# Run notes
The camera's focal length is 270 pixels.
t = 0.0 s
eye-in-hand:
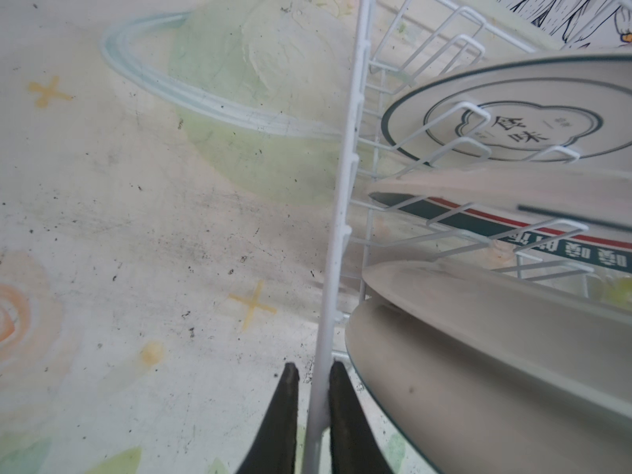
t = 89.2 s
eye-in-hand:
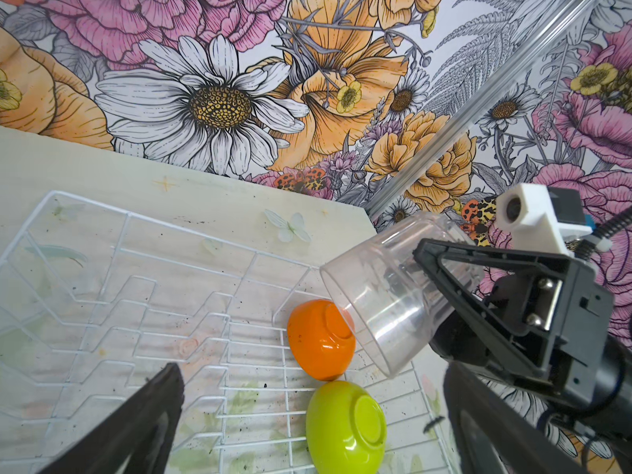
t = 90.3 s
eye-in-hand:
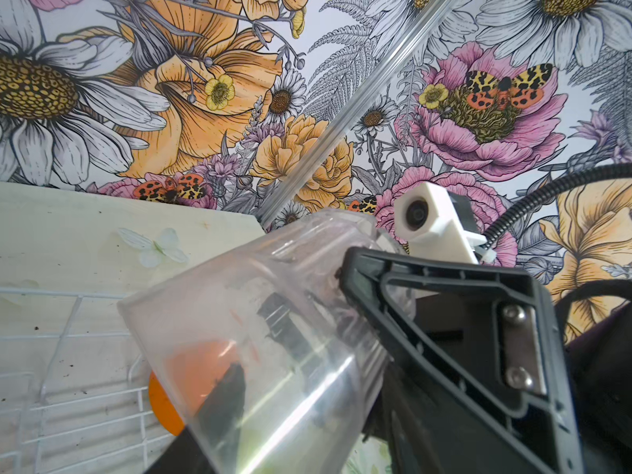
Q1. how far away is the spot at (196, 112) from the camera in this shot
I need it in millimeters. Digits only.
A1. 482

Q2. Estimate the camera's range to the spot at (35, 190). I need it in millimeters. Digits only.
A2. 387

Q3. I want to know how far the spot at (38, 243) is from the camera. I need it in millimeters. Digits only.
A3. 345

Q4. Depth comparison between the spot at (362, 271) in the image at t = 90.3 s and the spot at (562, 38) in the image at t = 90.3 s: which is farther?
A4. spot at (562, 38) in the image at t = 90.3 s

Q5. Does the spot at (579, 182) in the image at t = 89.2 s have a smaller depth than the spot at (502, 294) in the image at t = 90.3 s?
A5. No

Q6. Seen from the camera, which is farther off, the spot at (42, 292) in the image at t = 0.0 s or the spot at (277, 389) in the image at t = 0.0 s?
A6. spot at (42, 292) in the image at t = 0.0 s

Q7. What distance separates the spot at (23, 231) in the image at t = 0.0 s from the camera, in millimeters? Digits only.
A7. 152

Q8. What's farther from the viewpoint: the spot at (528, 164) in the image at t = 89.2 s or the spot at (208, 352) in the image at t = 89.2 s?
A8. spot at (528, 164) in the image at t = 89.2 s

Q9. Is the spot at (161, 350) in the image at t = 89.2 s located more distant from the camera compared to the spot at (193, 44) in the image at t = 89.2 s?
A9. No

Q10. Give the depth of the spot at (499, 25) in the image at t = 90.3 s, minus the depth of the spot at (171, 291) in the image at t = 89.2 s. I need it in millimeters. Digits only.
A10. 213

